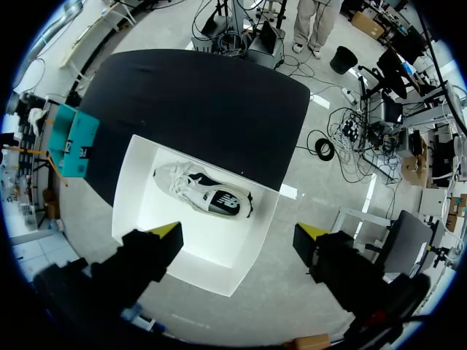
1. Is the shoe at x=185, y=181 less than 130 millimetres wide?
yes
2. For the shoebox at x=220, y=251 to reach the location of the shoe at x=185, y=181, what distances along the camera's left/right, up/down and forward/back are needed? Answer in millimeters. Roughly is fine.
left by 75 millimetres / up by 229 millimetres / back by 69 millimetres
